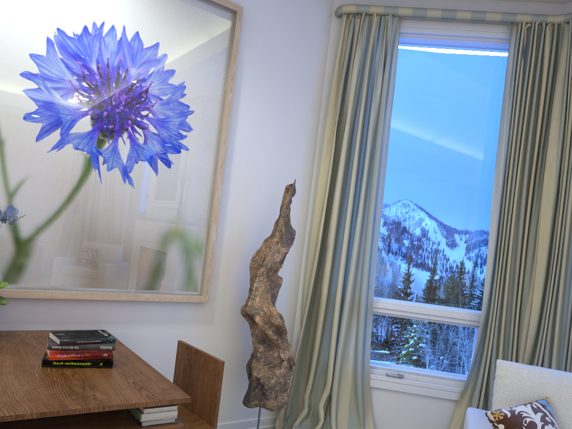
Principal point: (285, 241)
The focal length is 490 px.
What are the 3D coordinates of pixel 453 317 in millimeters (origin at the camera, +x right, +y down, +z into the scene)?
(908, 411, 2675)

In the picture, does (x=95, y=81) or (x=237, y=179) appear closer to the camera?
(x=95, y=81)

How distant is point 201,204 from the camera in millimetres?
2398

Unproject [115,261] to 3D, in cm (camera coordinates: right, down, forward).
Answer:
(-75, 9, 218)

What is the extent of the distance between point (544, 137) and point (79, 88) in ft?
7.48

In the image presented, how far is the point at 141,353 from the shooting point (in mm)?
2289

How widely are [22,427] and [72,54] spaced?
4.78 feet

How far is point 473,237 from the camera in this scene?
108 inches

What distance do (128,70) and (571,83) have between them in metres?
2.15

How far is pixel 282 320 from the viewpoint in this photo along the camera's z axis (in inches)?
94.3

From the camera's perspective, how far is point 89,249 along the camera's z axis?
2.11 meters

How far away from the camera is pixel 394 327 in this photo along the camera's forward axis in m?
2.73

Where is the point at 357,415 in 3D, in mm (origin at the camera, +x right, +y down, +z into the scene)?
(384, 943, 2669)

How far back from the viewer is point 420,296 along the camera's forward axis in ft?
9.10

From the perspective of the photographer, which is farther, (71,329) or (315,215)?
(315,215)

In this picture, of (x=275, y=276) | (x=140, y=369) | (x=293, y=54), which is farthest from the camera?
(x=293, y=54)

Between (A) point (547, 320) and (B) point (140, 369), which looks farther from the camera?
(A) point (547, 320)

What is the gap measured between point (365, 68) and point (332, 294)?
1.24 meters

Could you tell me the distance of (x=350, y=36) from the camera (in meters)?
2.70

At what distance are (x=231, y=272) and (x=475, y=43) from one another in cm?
182

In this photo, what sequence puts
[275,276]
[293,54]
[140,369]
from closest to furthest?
[140,369] < [275,276] < [293,54]

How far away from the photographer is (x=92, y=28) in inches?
80.9

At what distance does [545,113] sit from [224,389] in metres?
2.20
